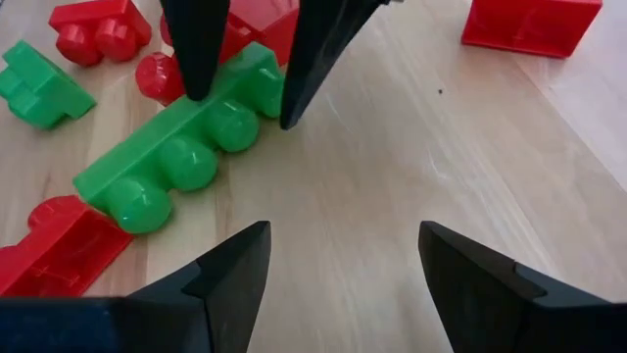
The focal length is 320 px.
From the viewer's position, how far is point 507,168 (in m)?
0.164

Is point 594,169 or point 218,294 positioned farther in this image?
point 594,169

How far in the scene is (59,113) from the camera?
0.221 meters

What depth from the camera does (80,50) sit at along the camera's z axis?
24.6 cm

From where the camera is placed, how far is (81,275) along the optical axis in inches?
6.21

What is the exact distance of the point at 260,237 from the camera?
91mm

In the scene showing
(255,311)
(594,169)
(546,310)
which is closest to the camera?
(546,310)

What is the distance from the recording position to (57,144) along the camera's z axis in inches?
8.72

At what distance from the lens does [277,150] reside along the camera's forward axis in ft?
0.627

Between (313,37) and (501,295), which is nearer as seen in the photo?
(501,295)

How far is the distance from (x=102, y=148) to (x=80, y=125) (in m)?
0.036

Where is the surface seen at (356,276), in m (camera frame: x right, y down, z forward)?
(0.019, 0.045, 0.148)

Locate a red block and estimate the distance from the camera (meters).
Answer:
(534, 24), 0.188 meters

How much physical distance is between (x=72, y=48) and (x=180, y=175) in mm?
170

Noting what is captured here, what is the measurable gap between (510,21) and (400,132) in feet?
0.322

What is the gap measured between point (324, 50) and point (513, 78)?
0.423 ft

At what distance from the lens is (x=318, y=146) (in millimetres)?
188

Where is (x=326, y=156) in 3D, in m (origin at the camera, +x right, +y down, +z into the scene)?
(0.006, -0.013, 0.184)
